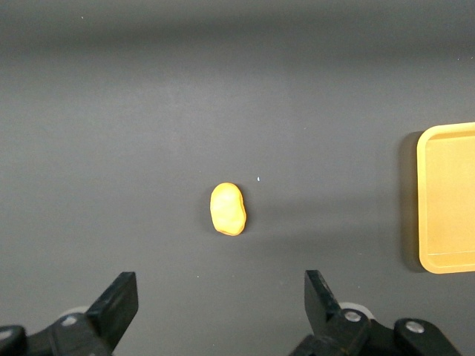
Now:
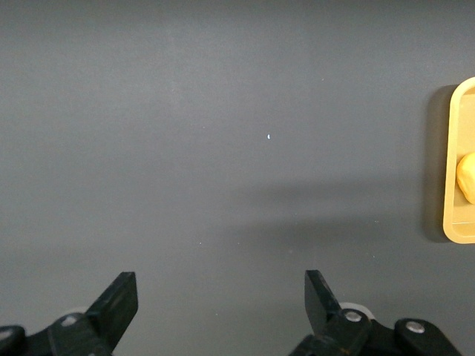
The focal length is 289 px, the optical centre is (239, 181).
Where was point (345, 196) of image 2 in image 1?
[329, 231]
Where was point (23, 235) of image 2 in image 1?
[33, 271]
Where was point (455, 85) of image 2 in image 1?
[421, 132]
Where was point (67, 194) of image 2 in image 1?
[76, 233]
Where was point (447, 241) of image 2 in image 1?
[424, 271]
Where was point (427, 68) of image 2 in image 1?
[396, 117]
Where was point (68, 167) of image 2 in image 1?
[77, 208]
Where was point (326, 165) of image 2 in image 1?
[311, 203]
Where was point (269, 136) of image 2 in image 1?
[258, 179]
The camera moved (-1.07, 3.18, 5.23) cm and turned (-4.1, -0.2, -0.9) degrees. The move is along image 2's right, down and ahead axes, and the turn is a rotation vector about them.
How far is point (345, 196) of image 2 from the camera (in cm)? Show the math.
In image 1: (329, 231)
Lens distortion: small
With the camera's turn undone = (329, 231) rotated by (4.1, 0.2, 0.9) degrees = (329, 211)
Disparity in x = 329 − 345 = -16 px
Pixels from centre = 329 − 239 = 90 px
Depth = (focal length × move right − pixels from centre × move ahead) / disparity = (289 × (-1.07) − 90 × 5.23) / (-16) = (-309.23 − 470.7) / (-16) = -779.93 / (-16) = 48.7 cm
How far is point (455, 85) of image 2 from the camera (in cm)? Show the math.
In image 1: (421, 132)
Lens distortion: small
With the camera's turn undone = (421, 132) rotated by (4.1, 0.2, 0.9) degrees = (426, 113)
Disparity in x = 426 − 455 = -29 px
Pixels from centre = 426 − 239 = 187 px
Depth = (focal length × move right − pixels from centre × move ahead) / disparity = (289 × (-1.07) − 187 × 5.23) / (-29) = (-309.23 − 978.01) / (-29) = -1287.24 / (-29) = 44.4 cm
